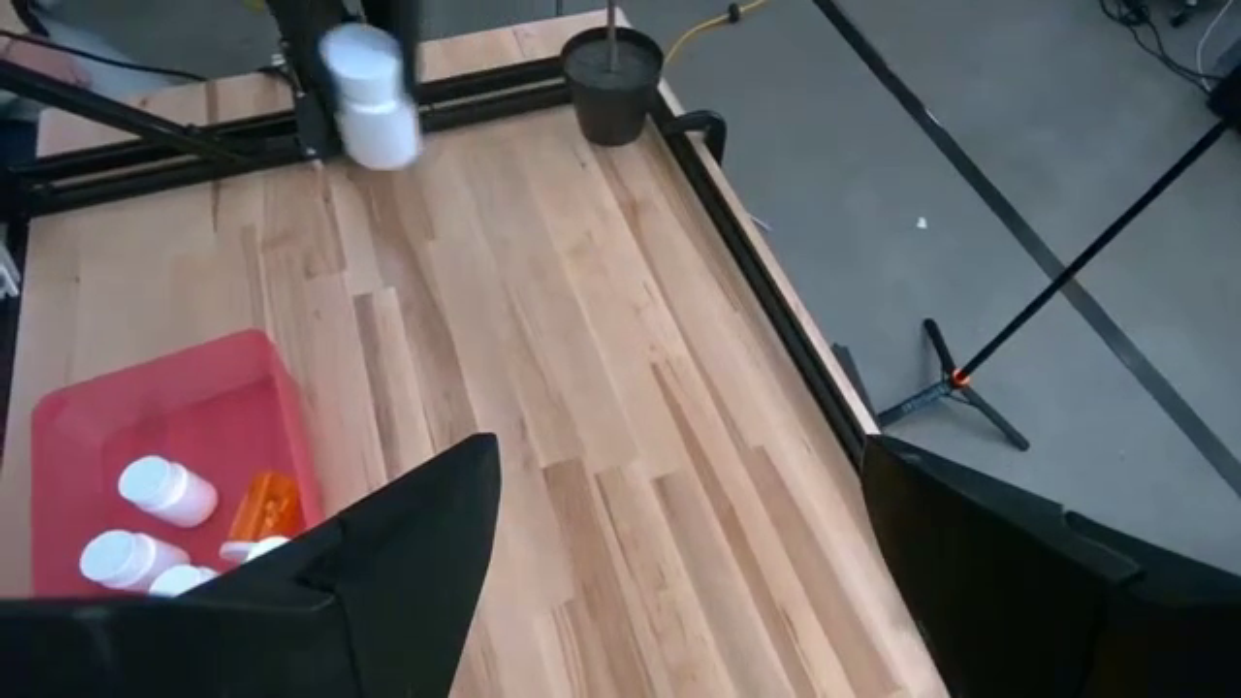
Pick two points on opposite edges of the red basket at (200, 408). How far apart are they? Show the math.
Actual size ≈ 15.9 cm
Edges: (137, 366), (178, 546)
Size in pixels = √((178 - 137)² + (546 - 366)²) = 185 px
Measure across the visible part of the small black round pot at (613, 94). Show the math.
Actual size ≈ 10.1 cm
Edges: (569, 86), (656, 86)
Size in pixels = 656 - 569 = 87 px
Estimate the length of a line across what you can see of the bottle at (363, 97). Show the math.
Actual size ≈ 3.6 cm
Edges: (338, 104), (404, 88)
Size in pixels = √((404 - 338)² + (104 - 88)²) = 68 px
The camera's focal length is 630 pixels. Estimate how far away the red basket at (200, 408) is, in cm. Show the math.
Distance from the camera = focal length × actual size / size in pixels = 630 × 15.9 / 185 = 54.1 cm
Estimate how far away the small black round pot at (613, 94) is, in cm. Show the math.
Distance from the camera = focal length × actual size / size in pixels = 630 × 10.1 / 87 = 73.1 cm
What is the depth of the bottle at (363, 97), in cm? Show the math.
Distance from the camera = focal length × actual size / size in pixels = 630 × 3.6 / 68 = 33.4 cm
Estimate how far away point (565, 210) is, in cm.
73.7
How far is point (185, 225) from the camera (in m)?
0.701
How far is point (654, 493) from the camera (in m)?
0.571
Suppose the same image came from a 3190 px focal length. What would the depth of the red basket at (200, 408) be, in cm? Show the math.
Distance from the camera = focal length × actual size / size in pixels = 3190 × 15.9 / 185 = 274.2 cm
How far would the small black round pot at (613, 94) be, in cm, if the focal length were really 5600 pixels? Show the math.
Distance from the camera = focal length × actual size / size in pixels = 5600 × 10.1 / 87 = 650.1 cm
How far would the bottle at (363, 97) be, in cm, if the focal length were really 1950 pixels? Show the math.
Distance from the camera = focal length × actual size / size in pixels = 1950 × 3.6 / 68 = 103.2 cm
